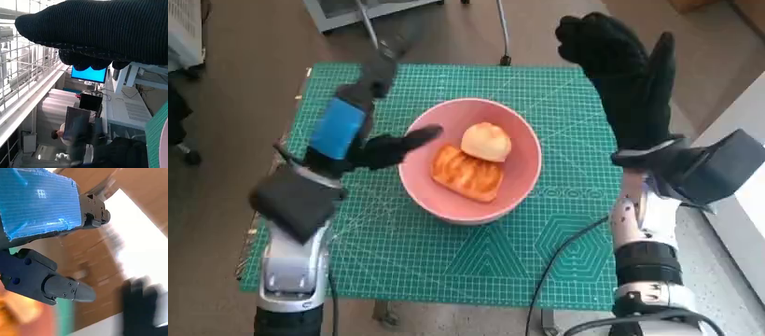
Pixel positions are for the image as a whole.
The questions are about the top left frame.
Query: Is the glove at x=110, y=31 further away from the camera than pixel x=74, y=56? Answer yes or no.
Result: No
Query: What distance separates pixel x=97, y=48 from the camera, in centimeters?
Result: About 6.9 centimeters.
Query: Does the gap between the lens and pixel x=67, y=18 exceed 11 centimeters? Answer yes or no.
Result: No
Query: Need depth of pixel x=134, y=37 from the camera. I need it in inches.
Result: Its depth is about 2.4 inches.
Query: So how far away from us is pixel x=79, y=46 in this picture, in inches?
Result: That's 2.8 inches.
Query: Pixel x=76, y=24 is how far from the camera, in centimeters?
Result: The depth is 6.7 centimeters.
